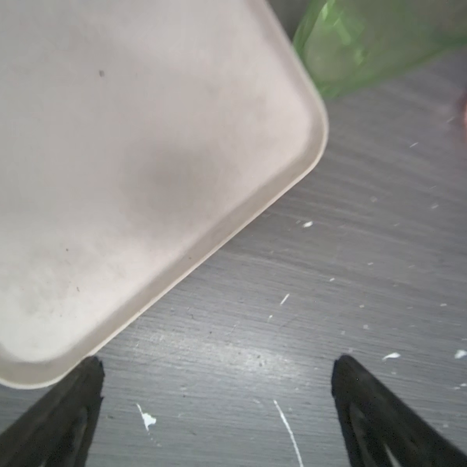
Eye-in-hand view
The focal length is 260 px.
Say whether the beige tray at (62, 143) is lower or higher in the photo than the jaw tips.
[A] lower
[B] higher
B
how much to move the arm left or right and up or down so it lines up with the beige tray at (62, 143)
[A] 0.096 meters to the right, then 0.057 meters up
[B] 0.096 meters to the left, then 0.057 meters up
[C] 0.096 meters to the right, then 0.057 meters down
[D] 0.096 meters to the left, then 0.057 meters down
B
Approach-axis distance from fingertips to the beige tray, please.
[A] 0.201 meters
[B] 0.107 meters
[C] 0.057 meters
B
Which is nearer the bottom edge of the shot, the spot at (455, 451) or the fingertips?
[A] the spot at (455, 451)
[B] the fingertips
A
